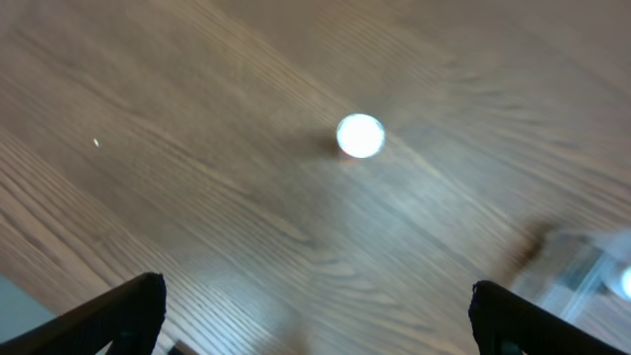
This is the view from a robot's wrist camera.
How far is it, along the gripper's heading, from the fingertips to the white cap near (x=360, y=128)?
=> About 177 millimeters, forward only.
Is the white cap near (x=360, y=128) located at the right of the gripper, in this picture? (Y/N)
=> Y
